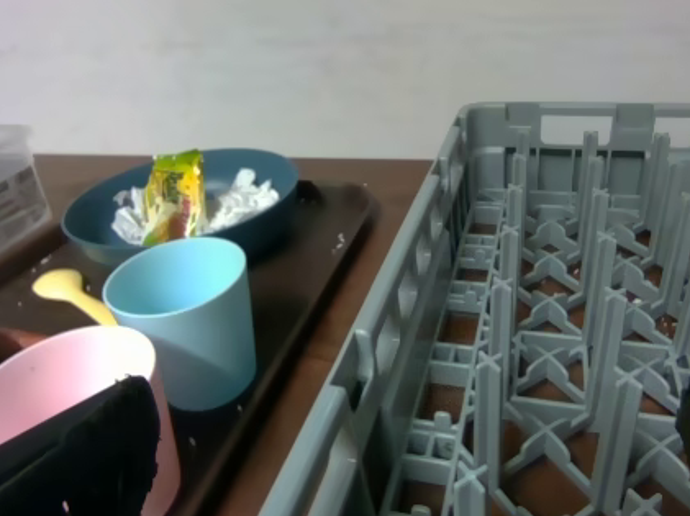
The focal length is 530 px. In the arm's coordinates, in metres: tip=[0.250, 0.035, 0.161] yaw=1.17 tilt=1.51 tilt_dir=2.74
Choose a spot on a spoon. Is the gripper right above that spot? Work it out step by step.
Spoon: at (58, 285)
Going straight down, the gripper lands: below the image
Gap right in the image ≈ -0.301 m
Gap up in the image ≈ 0.291 m
Image right, in the arm's axes = (cos(yaw), sin(yaw)) = (cos(1.17), sin(1.17)) = (0.390, 0.921)
Image up, in the arm's axes = (-sin(yaw), cos(yaw)) = (-0.921, 0.390)
Move = gap right × image right + gap up × image up = -0.301 × (0.390, 0.921) + 0.291 × (-0.921, 0.390) = (-0.385, -0.164) m
Target = tip + move = (0.250, 0.035) + (-0.385, -0.164) = (-0.135, -0.129) m
Length of the move = √((-0.385)² + (-0.164)²) = 0.418 m
Lined up (within 0.02 m)? 0.418 ≥ 0.02, so no
